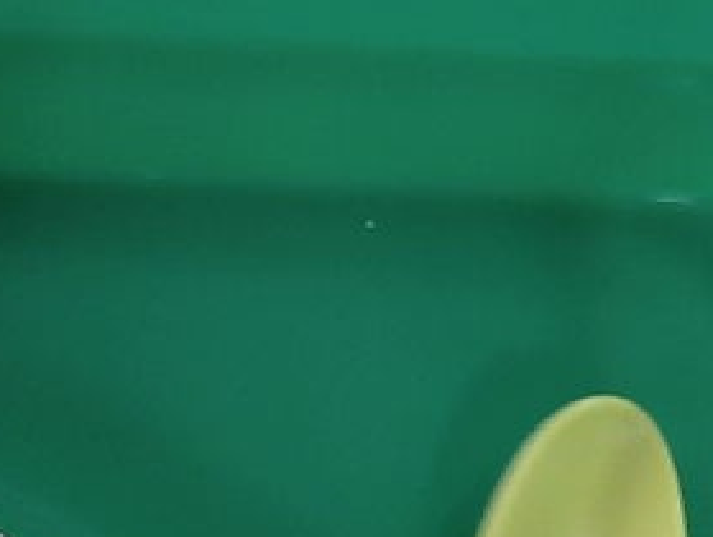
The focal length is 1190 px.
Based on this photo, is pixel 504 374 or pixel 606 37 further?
pixel 504 374

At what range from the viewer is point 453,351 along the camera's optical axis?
0.176 m

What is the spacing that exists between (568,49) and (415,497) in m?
0.066

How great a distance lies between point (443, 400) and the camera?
0.175 m

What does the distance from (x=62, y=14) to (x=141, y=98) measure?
0.051ft

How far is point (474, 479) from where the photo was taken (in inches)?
6.77

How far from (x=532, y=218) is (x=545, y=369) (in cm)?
2.3

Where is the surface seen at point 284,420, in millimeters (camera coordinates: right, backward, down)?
(-11, -175, 23)

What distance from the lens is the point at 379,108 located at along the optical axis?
164 mm

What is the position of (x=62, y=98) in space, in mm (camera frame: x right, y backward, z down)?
(-40, -168, -23)

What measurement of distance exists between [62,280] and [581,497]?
83 millimetres

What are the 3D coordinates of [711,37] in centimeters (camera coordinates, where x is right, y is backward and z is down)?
(4.5, -15.2, -2.9)

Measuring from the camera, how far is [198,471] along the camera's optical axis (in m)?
0.175

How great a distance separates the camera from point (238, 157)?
177 mm

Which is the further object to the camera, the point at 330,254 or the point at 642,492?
the point at 330,254

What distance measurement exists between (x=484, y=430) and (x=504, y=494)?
1.7 cm

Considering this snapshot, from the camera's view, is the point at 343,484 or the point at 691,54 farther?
the point at 343,484

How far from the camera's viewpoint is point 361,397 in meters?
0.175

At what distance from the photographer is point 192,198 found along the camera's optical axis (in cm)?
18.3

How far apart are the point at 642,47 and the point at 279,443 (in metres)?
0.075

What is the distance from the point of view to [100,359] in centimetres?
17.9
